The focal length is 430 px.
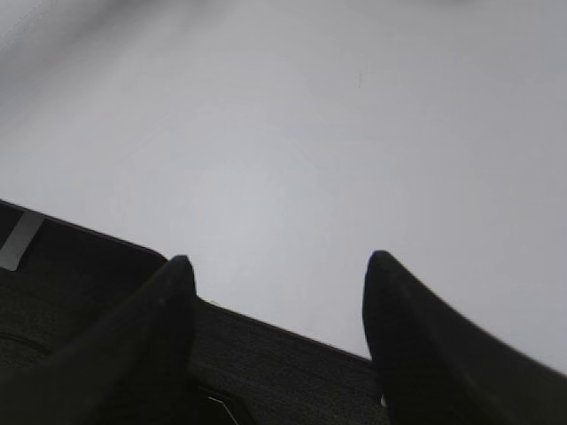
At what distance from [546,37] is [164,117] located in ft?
1.178

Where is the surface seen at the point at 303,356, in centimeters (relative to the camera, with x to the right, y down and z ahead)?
(3.9, 35.2, 95.7)

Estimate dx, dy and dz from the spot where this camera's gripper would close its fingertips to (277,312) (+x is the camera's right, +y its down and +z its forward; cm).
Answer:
(-0.4, 5.8, 19.1)

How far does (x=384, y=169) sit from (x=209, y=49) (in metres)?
0.207

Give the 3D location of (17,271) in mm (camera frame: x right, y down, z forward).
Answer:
(-652, 184, 1067)

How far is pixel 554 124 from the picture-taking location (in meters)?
0.367

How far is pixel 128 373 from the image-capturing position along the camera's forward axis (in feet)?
0.238

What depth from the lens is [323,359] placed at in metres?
0.952

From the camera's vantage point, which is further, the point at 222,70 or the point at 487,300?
the point at 222,70

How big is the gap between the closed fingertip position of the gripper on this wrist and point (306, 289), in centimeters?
20.3

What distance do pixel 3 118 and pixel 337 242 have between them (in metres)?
0.322

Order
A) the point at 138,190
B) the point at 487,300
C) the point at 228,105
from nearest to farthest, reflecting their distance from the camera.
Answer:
1. the point at 487,300
2. the point at 138,190
3. the point at 228,105

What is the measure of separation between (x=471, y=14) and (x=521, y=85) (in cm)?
9.1

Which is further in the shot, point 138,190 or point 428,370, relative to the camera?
point 138,190

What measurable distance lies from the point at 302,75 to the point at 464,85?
0.145 meters

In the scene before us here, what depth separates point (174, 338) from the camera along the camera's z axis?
101mm

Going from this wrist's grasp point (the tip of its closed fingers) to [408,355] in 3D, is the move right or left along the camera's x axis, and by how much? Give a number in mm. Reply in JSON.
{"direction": "right", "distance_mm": 26}

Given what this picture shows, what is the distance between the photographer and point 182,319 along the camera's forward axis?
4.20 inches

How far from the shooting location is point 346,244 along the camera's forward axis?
0.331 m

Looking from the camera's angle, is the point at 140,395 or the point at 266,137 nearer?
the point at 140,395

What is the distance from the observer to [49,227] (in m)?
1.111

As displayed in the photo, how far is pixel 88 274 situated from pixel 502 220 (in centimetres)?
98.0

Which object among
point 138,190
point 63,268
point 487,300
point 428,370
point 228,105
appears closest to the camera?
point 428,370

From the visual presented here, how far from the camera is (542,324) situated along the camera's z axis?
300 millimetres

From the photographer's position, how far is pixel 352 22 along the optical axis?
42.9 cm

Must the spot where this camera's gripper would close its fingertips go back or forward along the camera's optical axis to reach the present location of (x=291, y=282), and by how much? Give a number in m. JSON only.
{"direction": "forward", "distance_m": 0.200}

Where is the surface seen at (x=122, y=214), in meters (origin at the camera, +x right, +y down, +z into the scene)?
(-0.131, 0.015, 0.352)
